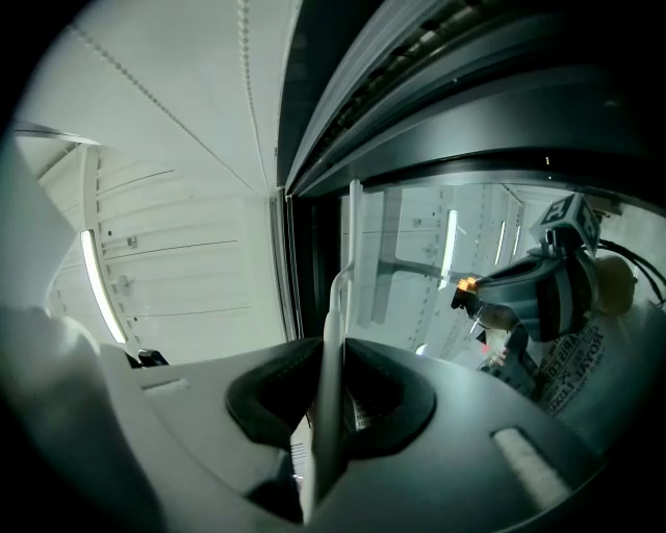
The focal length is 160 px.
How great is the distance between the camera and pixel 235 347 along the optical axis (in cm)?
160.7

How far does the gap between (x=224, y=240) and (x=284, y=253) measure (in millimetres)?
1181

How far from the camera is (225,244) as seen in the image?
4.251ft

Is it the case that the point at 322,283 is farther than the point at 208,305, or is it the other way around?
the point at 208,305

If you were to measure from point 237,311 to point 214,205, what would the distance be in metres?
1.096

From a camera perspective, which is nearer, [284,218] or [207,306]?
[284,218]

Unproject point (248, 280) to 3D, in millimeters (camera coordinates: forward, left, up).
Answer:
(1458, 862, -181)

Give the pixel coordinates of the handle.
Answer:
(330, 345)

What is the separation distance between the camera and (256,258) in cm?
117.5

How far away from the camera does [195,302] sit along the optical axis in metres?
1.315

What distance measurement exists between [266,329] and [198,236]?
121.3 centimetres

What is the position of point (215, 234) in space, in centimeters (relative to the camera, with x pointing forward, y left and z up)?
(124.2, 109.0, 25.5)

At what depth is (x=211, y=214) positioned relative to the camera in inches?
46.59

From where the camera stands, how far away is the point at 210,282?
1332mm

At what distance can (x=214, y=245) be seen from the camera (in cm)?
126.3

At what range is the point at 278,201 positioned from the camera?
45.4 cm

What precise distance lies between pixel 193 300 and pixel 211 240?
689 millimetres

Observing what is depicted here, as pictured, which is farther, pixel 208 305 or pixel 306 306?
pixel 208 305
